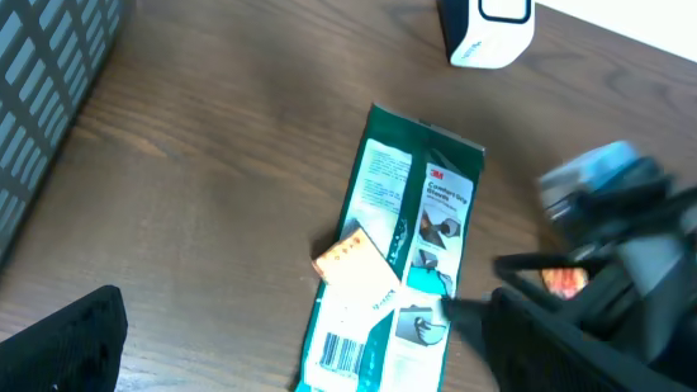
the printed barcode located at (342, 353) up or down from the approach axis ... down
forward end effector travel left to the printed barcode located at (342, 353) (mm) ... 183
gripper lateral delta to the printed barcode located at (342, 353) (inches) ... 1.4 right
